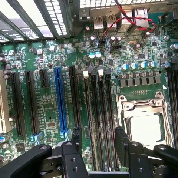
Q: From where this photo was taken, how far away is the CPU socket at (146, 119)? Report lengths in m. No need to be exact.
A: About 0.21 m.
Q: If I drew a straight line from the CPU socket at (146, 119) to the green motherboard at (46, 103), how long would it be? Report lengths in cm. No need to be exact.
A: About 15 cm.
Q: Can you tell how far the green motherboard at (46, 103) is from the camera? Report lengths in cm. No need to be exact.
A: About 21 cm.
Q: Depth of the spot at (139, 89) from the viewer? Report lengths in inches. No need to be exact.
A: About 9 in.
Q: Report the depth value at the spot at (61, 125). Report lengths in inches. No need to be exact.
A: About 8 in.
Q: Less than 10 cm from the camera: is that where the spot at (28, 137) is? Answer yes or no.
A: No.
